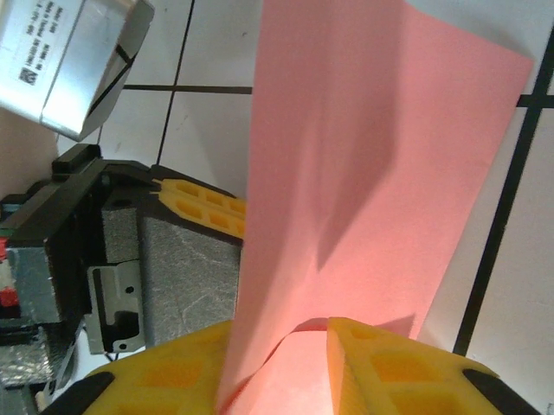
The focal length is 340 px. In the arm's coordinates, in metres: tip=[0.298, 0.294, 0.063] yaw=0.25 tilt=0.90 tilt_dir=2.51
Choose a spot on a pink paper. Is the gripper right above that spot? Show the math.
Pink paper: at (360, 248)
Spot straight below the gripper: (362, 318)
Offset right in the image: about 0.003 m
Offset up in the image: about 0.026 m
Image right, in the arm's axes = (cos(yaw), sin(yaw)) = (cos(0.25), sin(0.25)) = (0.969, 0.247)
Image up, in the arm's axes = (-sin(yaw), cos(yaw)) = (-0.247, 0.969)
Move = offset right * image right + offset up * image up = 0.003 * (0.969, 0.247) + 0.026 * (-0.247, 0.969) = (-0.004, 0.026) m
Target = tip + move = (0.298, 0.294) + (-0.004, 0.026) = (0.294, 0.320) m
Distance to move = sqrt((-0.004)^2 + 0.026^2) = 0.026 m
Lined up (within 0.02 m)? 0.026 >= 0.02, so no
